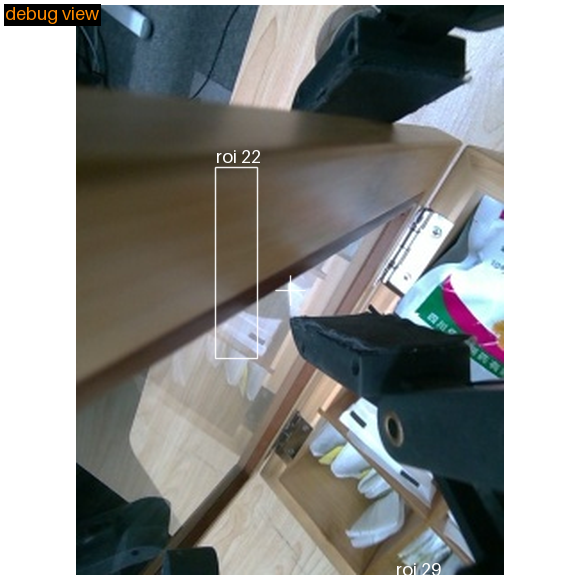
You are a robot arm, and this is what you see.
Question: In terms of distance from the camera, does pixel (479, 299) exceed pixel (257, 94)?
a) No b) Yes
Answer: a)

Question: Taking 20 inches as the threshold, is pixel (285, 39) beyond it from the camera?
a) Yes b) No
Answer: b)

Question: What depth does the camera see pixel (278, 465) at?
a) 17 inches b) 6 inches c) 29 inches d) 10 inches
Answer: d)

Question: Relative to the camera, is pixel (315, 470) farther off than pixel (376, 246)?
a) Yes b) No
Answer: a)

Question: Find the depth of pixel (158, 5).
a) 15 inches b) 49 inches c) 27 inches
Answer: b)

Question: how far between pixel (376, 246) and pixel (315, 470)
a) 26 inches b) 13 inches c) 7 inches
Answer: c)

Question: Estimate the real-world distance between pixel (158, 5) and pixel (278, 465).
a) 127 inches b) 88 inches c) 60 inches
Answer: c)

